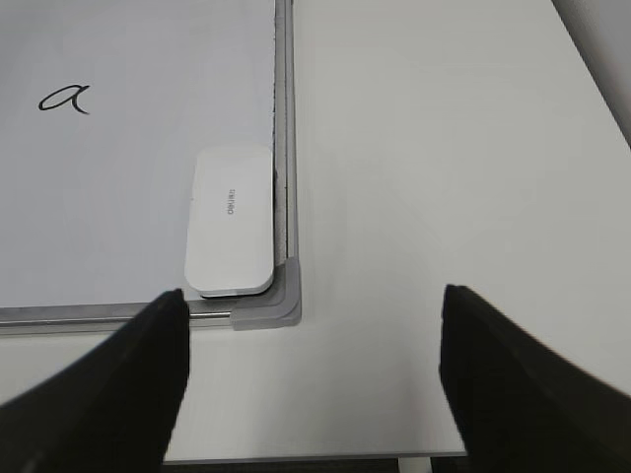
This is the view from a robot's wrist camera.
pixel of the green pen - no green pen in this image
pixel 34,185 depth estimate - 42.0 cm
